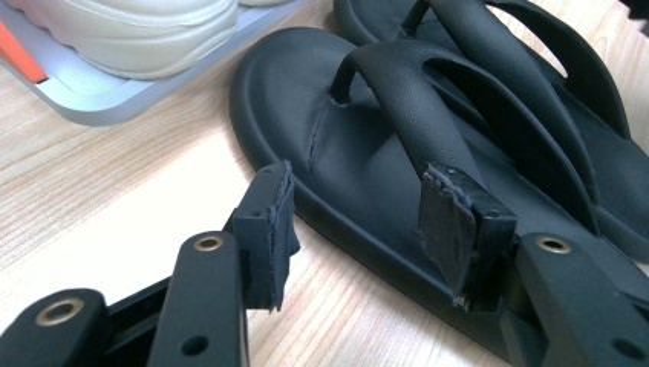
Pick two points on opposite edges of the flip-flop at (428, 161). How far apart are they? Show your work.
True size ≈ 11.7 cm
Opposite edges: (355, 255), (493, 78)
Size in the image = sqrt((493 - 355)^2 + (255 - 78)^2) = 224 px
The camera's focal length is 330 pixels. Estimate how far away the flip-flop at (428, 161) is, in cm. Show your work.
Distance = focal length * true size / size in the image = 330 * 11.7 / 224 = 17.2 cm
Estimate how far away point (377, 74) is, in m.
0.152
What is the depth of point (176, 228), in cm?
15.4
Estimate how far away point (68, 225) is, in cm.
14.2
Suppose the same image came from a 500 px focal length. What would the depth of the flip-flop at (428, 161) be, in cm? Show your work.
Distance = focal length * true size / size in the image = 500 * 11.7 / 224 = 26.1 cm
